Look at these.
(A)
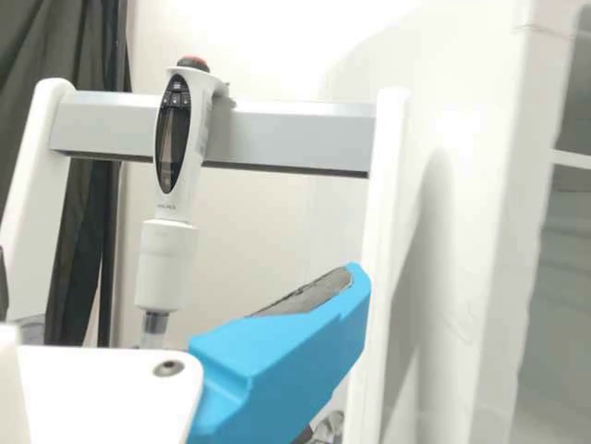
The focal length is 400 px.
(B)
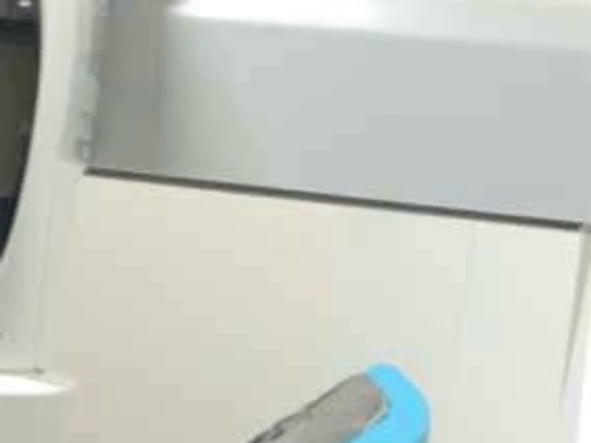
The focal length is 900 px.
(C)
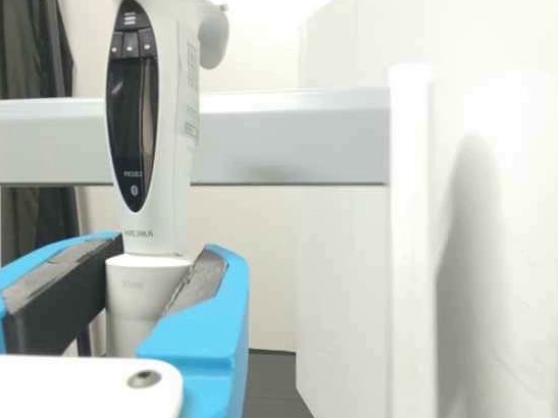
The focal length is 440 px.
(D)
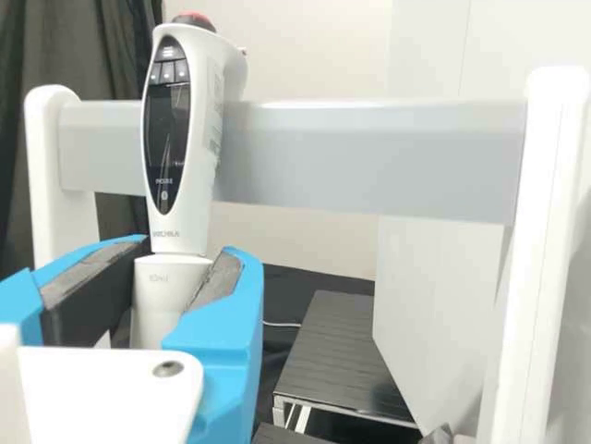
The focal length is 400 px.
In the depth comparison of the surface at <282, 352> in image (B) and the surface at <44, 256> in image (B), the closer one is the surface at <44, 256> in image (B).
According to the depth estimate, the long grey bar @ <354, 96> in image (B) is 212 mm from the camera.
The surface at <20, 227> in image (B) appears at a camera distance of 205 mm.
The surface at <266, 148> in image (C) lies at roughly 242 mm from the camera.
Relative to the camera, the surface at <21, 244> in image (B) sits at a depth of 206 mm.
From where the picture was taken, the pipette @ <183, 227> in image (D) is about 127 mm away.
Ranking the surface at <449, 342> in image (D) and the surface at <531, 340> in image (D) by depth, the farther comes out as the surface at <449, 342> in image (D).
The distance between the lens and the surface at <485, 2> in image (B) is 212 mm.
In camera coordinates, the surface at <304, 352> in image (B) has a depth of 1021 mm.
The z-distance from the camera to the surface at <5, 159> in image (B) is 205 mm.
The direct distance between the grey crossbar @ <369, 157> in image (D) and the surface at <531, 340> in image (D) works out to 103 mm.
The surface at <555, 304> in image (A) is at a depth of 518 mm.
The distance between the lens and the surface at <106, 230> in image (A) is 1157 mm.
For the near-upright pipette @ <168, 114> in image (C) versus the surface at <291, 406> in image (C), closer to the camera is the near-upright pipette @ <168, 114> in image (C).
